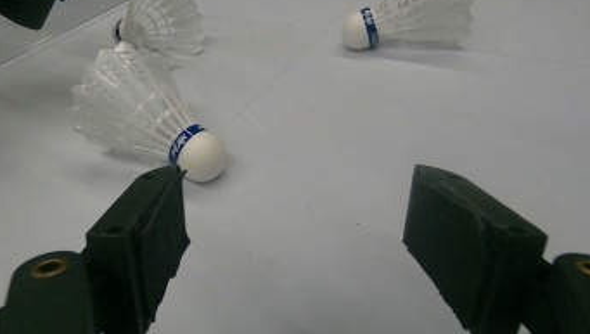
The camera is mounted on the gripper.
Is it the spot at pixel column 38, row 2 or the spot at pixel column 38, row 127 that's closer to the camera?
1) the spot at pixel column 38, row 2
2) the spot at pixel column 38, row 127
1) the spot at pixel column 38, row 2
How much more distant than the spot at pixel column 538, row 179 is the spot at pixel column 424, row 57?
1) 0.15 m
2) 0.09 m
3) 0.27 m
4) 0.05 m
2) 0.09 m
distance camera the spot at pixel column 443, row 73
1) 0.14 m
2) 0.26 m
2) 0.26 m
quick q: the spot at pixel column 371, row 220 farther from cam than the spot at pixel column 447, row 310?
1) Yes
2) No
1) Yes
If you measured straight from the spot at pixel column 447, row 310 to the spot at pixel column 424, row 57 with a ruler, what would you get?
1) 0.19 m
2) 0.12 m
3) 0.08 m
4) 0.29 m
1) 0.19 m
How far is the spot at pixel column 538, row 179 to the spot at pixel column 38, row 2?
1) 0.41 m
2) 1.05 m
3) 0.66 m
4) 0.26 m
4) 0.26 m
